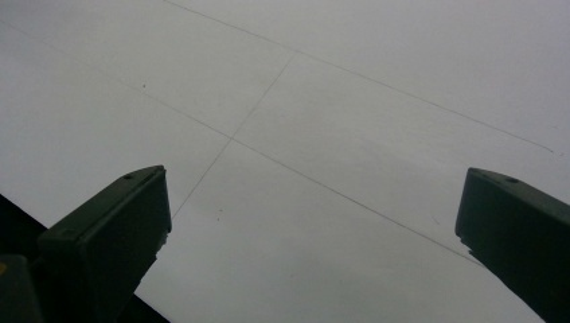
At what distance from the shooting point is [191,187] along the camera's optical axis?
190mm

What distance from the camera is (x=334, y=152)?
196mm

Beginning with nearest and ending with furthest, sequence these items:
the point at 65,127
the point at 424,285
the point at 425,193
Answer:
1. the point at 424,285
2. the point at 425,193
3. the point at 65,127

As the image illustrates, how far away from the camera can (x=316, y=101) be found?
0.21 meters

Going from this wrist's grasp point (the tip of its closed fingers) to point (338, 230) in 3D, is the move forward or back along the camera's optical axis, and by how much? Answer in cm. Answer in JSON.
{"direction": "forward", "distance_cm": 6.2}

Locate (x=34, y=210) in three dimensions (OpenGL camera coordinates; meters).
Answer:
(-0.162, -0.032, -0.188)

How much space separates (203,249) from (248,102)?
0.11 meters

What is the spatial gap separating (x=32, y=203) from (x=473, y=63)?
328 mm

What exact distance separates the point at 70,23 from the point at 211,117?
178 mm

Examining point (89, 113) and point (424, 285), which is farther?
point (89, 113)

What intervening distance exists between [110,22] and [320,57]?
0.19 metres

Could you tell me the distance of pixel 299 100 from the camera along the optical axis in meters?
0.22

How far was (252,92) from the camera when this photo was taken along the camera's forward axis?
221 mm

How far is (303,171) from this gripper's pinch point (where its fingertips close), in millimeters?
79

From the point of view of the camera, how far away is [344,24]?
0.812ft

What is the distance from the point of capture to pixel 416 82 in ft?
0.71

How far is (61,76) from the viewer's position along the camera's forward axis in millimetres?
237

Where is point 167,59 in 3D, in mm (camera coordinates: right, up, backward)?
(-96, 83, -240)

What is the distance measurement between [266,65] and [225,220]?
12.6 centimetres

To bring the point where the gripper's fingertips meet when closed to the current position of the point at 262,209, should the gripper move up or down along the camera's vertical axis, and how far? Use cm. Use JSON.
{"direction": "down", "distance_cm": 2.3}

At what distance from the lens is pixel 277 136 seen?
20.3 centimetres

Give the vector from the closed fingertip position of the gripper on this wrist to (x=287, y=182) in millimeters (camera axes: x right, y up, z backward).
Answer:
(-7, -7, -76)

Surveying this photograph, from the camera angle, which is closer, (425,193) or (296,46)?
(425,193)

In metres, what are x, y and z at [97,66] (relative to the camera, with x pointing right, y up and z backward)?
(-0.155, 0.078, -0.240)

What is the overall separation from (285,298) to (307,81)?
15.1cm

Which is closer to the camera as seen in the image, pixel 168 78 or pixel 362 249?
pixel 362 249

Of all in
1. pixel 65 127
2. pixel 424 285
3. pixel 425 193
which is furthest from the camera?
pixel 65 127
